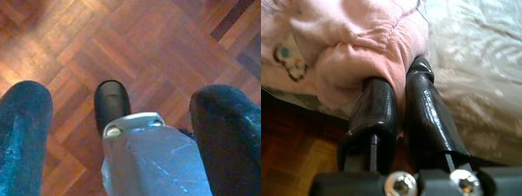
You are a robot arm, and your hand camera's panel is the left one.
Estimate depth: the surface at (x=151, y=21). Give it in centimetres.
Approx. 64.6 centimetres

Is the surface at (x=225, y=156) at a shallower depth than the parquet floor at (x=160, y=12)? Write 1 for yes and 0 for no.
1

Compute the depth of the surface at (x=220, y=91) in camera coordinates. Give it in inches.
Approx. 3.8 inches

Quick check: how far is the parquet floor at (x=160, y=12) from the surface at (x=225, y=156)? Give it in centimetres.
Approx. 59.7 centimetres

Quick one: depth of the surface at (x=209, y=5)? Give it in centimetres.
Approx. 65.9 centimetres

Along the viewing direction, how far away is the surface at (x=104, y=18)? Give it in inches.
Approx. 25.0 inches

